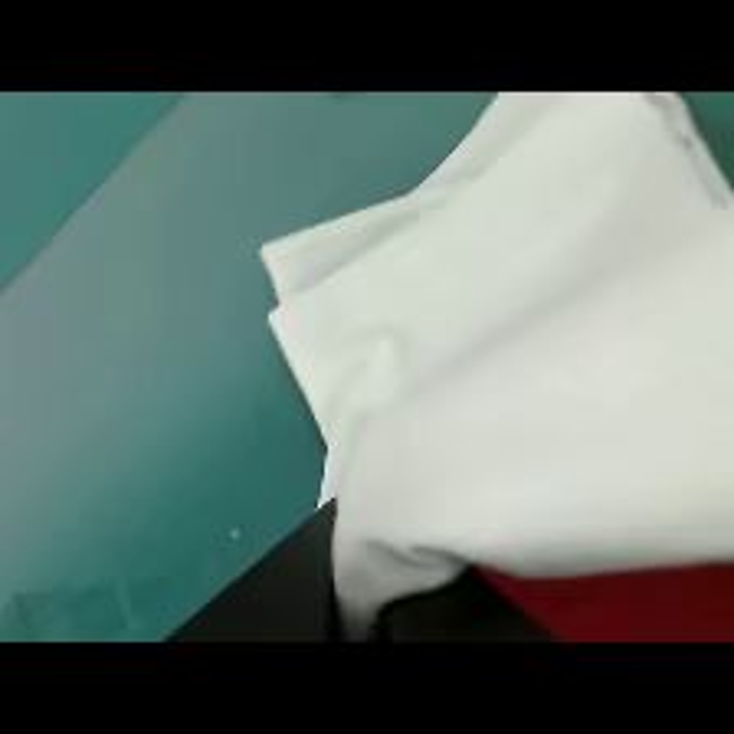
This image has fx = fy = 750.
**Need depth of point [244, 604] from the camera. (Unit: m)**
about 0.12 m

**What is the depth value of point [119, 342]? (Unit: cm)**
about 48 cm

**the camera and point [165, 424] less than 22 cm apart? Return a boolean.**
false

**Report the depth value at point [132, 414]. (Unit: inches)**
about 18 in

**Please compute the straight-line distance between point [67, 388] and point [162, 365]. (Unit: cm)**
about 8 cm

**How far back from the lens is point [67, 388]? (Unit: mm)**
about 495 mm

